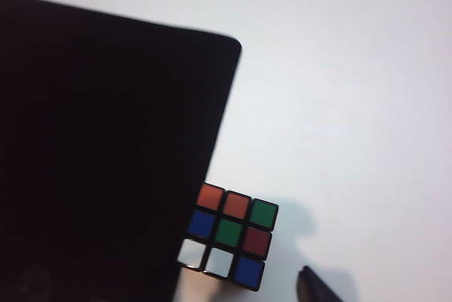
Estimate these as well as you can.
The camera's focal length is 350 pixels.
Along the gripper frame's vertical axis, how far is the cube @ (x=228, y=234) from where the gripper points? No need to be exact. 10 centimeters down
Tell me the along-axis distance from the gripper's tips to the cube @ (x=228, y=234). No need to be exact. 11 centimeters
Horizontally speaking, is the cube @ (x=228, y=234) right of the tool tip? yes
